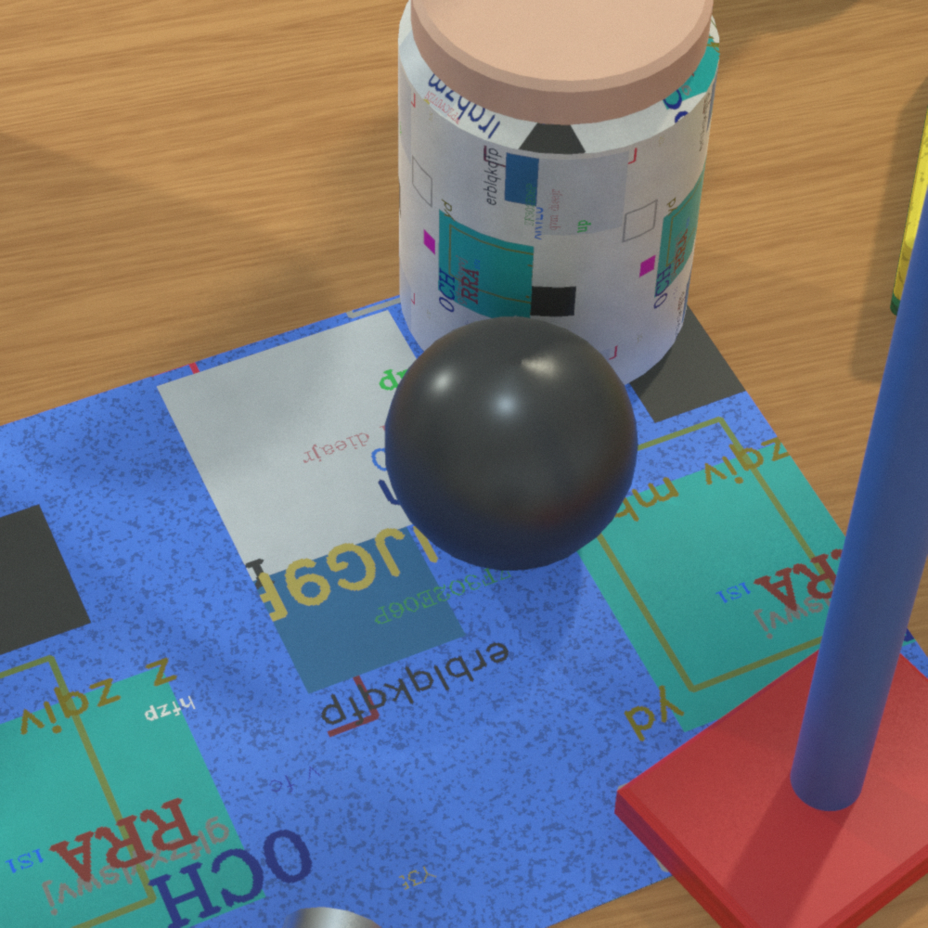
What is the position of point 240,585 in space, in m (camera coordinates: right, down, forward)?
(-0.060, 0.032, 0.663)

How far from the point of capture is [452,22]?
619 millimetres

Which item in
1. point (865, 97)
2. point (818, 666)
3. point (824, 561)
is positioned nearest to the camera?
point (818, 666)

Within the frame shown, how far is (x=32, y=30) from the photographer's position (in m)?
0.80

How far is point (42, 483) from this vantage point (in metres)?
0.68

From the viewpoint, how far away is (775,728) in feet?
2.04

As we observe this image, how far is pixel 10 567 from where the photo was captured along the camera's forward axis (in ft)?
2.18

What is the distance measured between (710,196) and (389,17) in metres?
0.13

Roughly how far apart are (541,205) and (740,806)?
0.16m

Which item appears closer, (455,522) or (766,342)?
(455,522)

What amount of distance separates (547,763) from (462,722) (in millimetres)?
25

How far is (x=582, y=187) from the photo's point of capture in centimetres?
62.9

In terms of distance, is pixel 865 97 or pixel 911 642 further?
pixel 865 97

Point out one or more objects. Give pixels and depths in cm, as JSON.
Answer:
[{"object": "ball", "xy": [510, 443], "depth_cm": 61.8}]

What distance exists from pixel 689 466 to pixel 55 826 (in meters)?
0.20

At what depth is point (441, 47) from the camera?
61.6 cm

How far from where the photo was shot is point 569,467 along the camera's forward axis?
622 mm

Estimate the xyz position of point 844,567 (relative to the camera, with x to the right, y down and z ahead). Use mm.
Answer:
(82, 22, 537)
